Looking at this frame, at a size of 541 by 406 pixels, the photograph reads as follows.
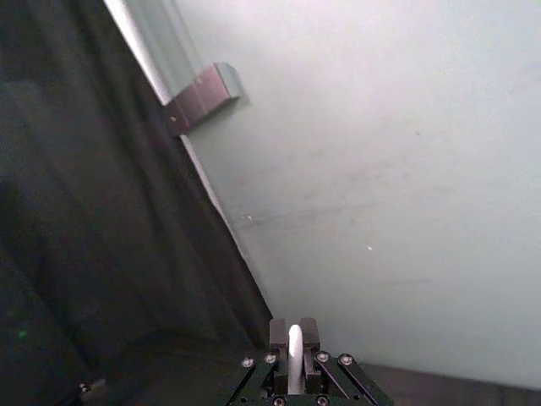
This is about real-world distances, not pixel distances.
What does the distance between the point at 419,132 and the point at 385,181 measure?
0.116 m

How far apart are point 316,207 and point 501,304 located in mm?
412

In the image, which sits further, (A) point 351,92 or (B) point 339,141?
(B) point 339,141

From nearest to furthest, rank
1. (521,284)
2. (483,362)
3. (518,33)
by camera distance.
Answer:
(518,33) → (521,284) → (483,362)

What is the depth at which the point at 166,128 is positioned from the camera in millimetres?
938

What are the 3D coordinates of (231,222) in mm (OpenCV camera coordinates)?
(-117, 56, 1006)

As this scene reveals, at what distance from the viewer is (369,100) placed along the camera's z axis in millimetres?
625

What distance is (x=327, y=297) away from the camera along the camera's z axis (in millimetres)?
887

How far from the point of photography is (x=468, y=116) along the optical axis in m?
0.542

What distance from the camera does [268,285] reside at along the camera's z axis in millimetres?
1016

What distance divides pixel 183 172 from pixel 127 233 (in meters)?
0.229

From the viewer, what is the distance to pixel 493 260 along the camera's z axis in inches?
23.89

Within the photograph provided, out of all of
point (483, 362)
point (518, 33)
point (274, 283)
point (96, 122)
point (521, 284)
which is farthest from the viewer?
point (274, 283)

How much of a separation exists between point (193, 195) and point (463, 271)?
0.698 metres

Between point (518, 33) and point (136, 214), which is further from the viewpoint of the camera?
point (136, 214)

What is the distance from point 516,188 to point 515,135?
0.087m

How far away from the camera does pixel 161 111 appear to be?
0.931 meters

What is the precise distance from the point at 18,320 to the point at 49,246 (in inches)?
6.92

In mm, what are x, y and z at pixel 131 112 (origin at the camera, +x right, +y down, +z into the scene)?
(-383, -253, 916)

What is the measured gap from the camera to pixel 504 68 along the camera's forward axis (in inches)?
19.40

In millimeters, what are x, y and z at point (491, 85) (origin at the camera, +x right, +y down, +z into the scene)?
(342, -182, 509)

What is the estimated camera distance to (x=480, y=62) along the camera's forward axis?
506 millimetres

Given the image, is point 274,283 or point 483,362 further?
point 274,283
